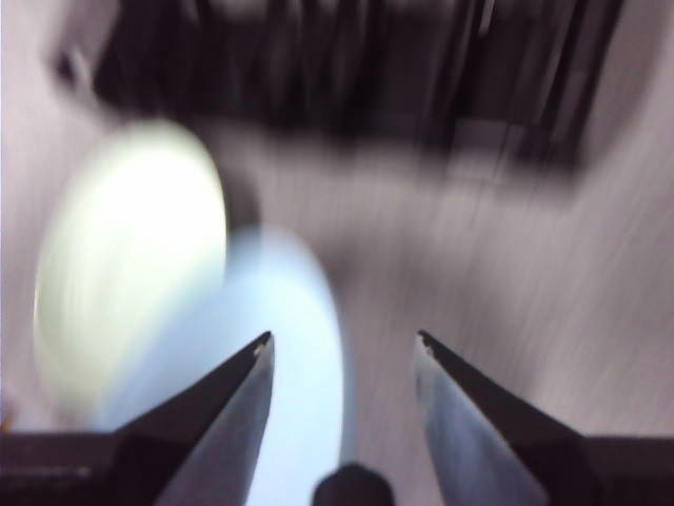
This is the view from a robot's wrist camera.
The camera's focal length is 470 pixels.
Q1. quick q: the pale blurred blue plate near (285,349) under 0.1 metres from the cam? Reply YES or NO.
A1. NO.

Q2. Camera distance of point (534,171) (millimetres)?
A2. 264

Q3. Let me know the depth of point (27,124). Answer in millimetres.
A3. 556

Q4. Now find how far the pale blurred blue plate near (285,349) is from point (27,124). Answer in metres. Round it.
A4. 0.46

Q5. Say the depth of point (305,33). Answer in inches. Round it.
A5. 14

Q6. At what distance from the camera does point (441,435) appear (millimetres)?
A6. 107

